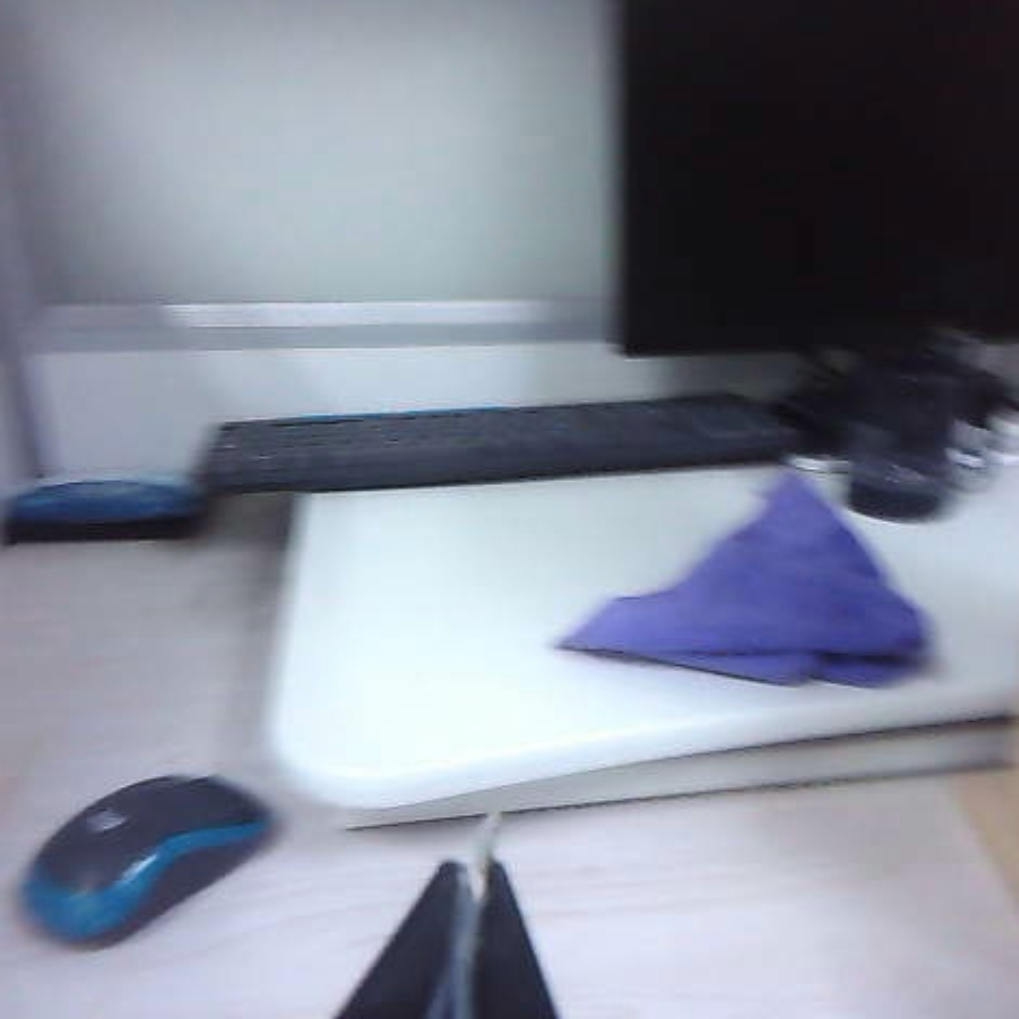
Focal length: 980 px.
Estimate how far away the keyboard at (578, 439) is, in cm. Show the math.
True size ≈ 43.3 cm
Endpoints: (205, 459), (788, 429)
Size in the image = √((788 − 205)² + (459 − 429)²) = 584 px
Depth = focal length × true size ÷ size in the image = 980 × 43.3 ÷ 584 = 72.7 cm
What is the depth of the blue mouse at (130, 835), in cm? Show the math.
True size ≈ 4.9 cm
Endpoints: (106, 797), (174, 903)
Size in the image = √((174 − 106)² + (903 − 797)²) = 126 px
Depth = focal length × true size ÷ size in the image = 980 × 4.9 ÷ 126 = 38.1 cm
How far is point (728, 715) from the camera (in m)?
0.429
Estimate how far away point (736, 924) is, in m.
0.389
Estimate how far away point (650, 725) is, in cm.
41.9
